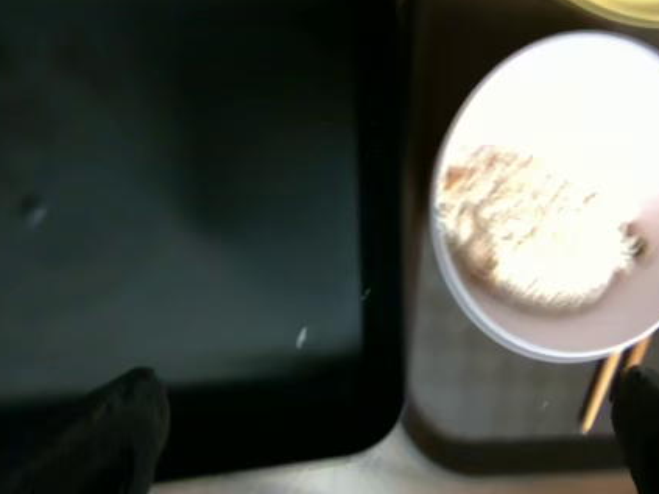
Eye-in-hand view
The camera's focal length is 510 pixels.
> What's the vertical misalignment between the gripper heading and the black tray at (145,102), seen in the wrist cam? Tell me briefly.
Approximately 2.6 centimetres up.
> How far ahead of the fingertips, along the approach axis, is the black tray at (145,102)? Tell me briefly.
Something like 12.4 centimetres.
